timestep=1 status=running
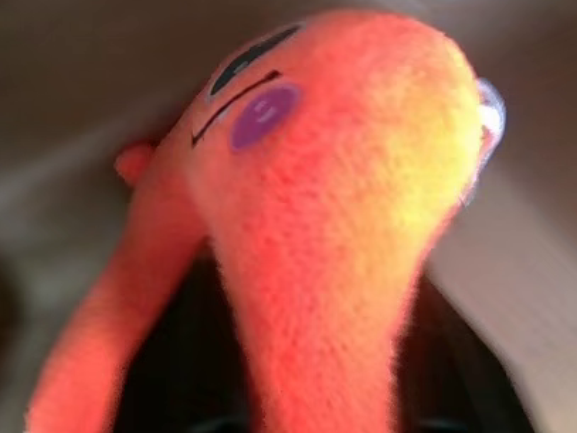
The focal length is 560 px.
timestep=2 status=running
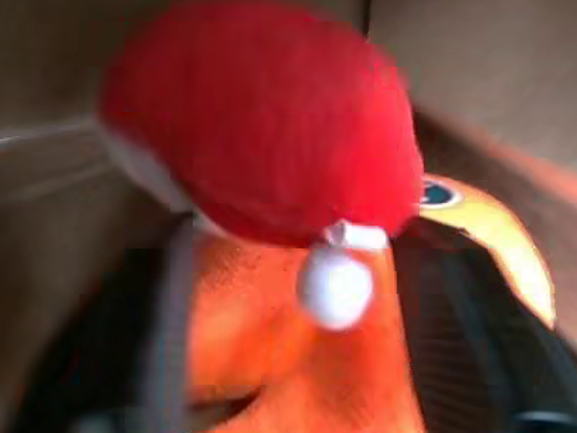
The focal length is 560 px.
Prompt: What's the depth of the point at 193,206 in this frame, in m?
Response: It's about 0.098 m away.

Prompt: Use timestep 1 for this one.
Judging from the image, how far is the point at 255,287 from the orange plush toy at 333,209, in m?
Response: It's about 0.013 m.

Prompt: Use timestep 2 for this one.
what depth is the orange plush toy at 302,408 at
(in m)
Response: The depth is 0.112 m.

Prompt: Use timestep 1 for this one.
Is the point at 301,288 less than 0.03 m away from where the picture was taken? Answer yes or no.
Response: no

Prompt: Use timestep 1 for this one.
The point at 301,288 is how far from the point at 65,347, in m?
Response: Somewhere around 0.068 m.

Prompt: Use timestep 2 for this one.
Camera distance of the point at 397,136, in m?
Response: The camera is 0.095 m from the point at 397,136.

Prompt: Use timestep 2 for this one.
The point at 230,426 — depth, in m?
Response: It's 0.113 m away.

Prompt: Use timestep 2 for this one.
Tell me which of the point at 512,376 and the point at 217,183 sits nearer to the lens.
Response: Going with the point at 512,376.

